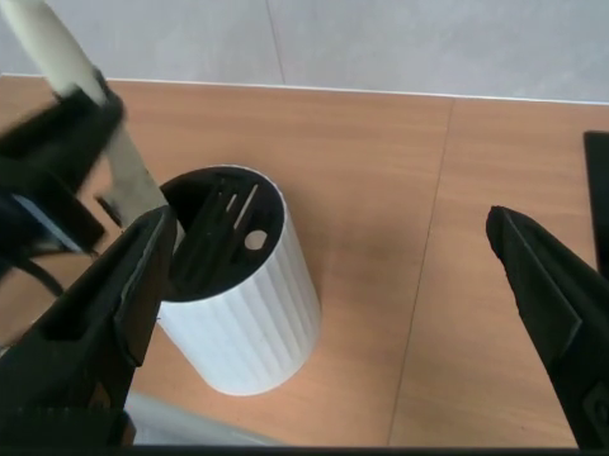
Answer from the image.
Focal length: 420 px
Relative to the camera, the point at (239, 124) sits at a depth of 77.5 cm.
Judging by eye, the point at (39, 84) is 103.5 cm from the camera.
From the lens, the point at (552, 96) is about 66.9 cm away.
The camera sees the point at (565, 346) at a depth of 8.9 cm.
The range offset of the point at (544, 42) beyond the point at (132, 333) is 51.9 cm.
Relative to the camera, the point at (390, 217) sits at a depth of 58.5 cm.
The distance from the point at (552, 96) to the point at (39, 84) is 114.2 cm.
